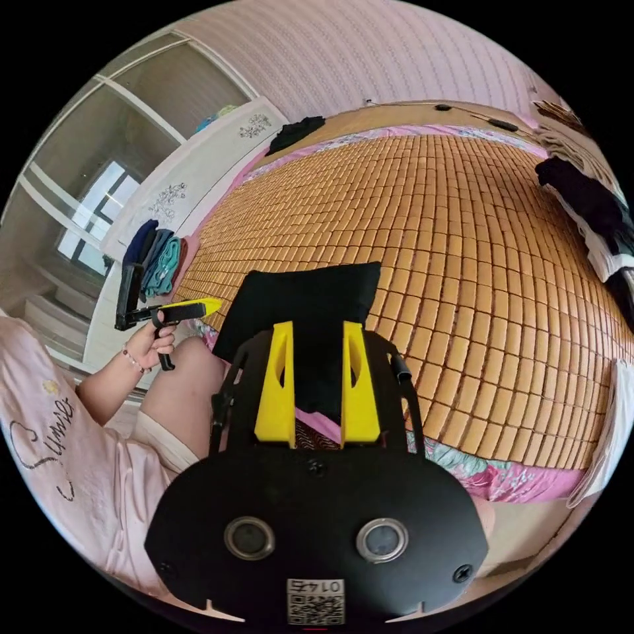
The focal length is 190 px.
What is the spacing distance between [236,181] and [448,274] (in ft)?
5.052

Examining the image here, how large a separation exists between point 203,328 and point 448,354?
59.8 centimetres

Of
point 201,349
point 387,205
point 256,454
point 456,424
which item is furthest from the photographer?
point 201,349

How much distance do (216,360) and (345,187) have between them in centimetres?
61.1

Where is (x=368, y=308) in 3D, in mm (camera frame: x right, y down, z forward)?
(72, -23, 266)

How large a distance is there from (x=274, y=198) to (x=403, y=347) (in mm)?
679

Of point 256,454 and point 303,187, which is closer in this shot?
point 256,454

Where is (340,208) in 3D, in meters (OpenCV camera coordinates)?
(0.051, -0.279, 0.399)

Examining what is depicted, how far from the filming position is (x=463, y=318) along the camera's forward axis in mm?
196

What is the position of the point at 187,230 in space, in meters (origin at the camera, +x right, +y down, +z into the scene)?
(-0.929, -0.657, 1.027)

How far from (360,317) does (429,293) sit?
4.09 inches

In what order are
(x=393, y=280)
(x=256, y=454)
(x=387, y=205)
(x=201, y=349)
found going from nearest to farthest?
(x=256, y=454) → (x=393, y=280) → (x=387, y=205) → (x=201, y=349)

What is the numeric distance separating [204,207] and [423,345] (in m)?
1.553

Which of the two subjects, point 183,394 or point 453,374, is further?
point 183,394

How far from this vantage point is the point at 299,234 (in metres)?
0.429

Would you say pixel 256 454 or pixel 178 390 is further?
pixel 178 390

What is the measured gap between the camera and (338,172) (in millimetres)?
476

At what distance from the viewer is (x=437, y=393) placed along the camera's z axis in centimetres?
18.5

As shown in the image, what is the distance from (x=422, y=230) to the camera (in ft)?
0.867

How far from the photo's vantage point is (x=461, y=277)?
0.211 m

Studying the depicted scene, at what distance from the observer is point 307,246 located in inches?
15.70

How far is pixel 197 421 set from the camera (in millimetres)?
346

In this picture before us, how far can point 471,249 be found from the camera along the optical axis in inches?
8.39
